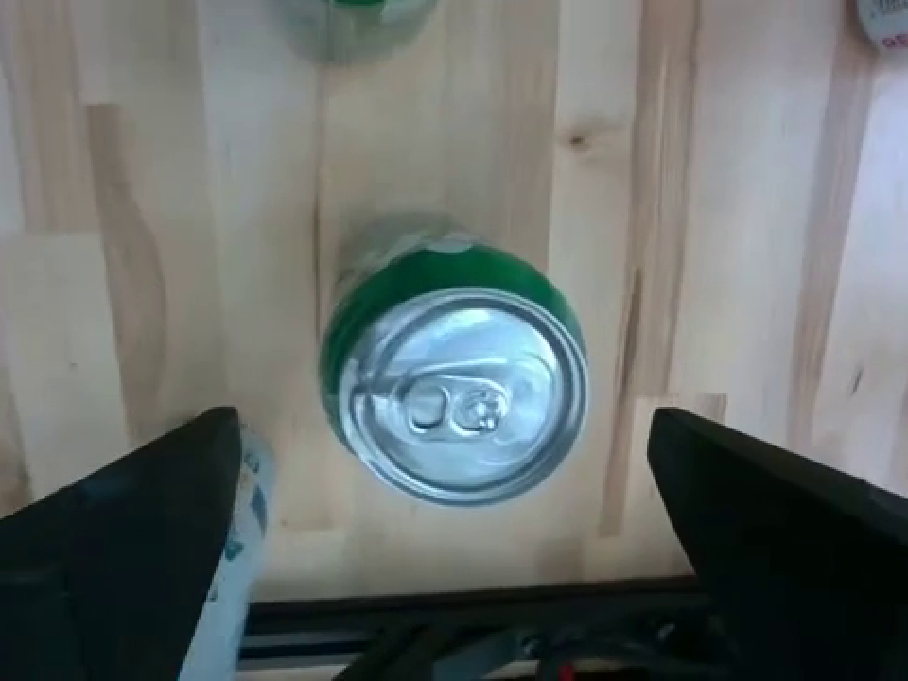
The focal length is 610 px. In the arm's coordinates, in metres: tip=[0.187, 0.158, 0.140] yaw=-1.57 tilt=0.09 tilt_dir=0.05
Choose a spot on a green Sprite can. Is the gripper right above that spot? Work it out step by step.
Green Sprite can: at (451, 366)
Where the gripper would land: (455, 395)
Offset right in the image ≈ -0.001 m
Offset up in the image ≈ 0.006 m
Image right, in the arm's axes = (cos(yaw), sin(yaw)) = (cos(-1.57), sin(-1.57)) = (0.001, -1.000)
Image up, in the arm's axes = (-sin(yaw), cos(yaw)) = (1.000, 0.001)
Move = offset right × image right + offset up × image up = -0.001 × (0.001, -1.000) + 0.006 × (1.000, 0.001) = (0.006, 0.001) m
New position = tip + move = (0.187, 0.158) + (0.006, 0.001) = (0.193, 0.159) m
Distance to move = √(0.006² + 0.001²) = 0.006 m
Lined up (within 0.02 m)? 0.006 < 0.02, so yes
